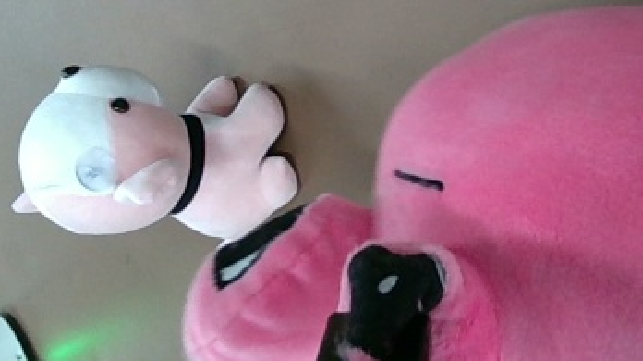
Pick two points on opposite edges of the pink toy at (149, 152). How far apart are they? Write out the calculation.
Real span ≈ 17.7 cm
Edge pixels: (20, 146), (286, 159)
Span in the image = √((286 - 20)² + (159 - 146)²) = 266 px
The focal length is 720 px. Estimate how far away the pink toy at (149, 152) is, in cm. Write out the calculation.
Depth = focal length · real span / span in the image = 720 · 17.7 / 266 = 47.9 cm
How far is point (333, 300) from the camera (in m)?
0.184
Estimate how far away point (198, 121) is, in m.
0.514
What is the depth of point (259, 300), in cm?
17.7
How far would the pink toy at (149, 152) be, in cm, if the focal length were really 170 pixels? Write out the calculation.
Depth = focal length · real span / span in the image = 170 · 17.7 / 266 = 11.3 cm
